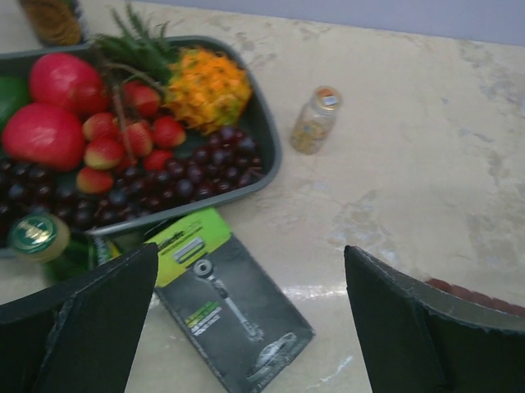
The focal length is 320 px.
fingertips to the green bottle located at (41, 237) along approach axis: 25 millimeters
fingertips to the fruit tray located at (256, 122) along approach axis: 287 millimeters
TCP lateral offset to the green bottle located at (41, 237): Left 122 millimeters
